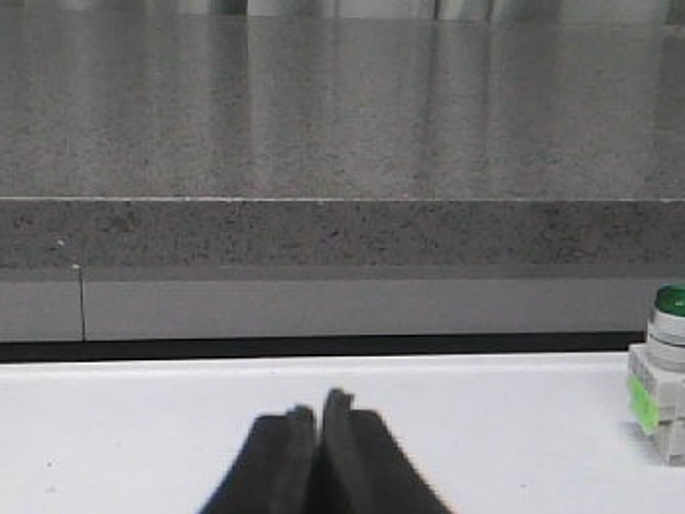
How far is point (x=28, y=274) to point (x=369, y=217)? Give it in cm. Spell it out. Eighteen centimetres.
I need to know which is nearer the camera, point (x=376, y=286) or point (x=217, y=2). Point (x=376, y=286).
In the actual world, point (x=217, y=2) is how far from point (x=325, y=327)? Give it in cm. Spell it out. Sixty-five centimetres.
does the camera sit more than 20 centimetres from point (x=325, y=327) Yes.
